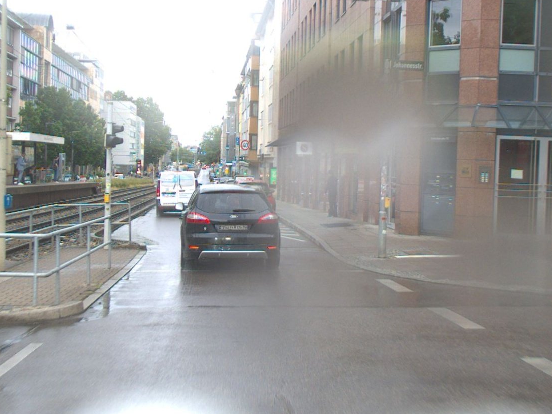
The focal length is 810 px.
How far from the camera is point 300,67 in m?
46.1

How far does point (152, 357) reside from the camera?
23.6 feet

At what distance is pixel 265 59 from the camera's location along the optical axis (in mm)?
70991

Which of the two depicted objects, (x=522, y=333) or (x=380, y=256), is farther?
(x=380, y=256)

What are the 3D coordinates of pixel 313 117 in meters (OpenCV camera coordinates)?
(1.84, -4.23, 40.10)

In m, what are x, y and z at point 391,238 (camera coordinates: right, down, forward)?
(2.81, 0.73, 19.75)

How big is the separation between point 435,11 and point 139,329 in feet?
56.3

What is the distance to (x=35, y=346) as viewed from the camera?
24.8 ft

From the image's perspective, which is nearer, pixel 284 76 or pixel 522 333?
pixel 522 333

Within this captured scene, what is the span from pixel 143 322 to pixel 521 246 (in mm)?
11190

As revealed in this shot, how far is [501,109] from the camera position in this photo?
19997 mm

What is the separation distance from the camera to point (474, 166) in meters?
20.1

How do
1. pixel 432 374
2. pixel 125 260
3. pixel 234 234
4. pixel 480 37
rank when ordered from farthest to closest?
pixel 480 37
pixel 125 260
pixel 234 234
pixel 432 374

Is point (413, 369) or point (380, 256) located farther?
point (380, 256)

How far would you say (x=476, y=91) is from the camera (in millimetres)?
19933

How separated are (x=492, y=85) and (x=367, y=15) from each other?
7708mm

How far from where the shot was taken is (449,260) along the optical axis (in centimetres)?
1557

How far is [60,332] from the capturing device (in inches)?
368

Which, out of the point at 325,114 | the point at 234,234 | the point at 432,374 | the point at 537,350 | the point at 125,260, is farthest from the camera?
the point at 325,114

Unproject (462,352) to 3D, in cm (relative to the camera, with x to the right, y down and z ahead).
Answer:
(172, 128, 753)

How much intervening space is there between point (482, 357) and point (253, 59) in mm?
73878

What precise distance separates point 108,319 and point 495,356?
4.37 m

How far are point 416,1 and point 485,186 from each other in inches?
194
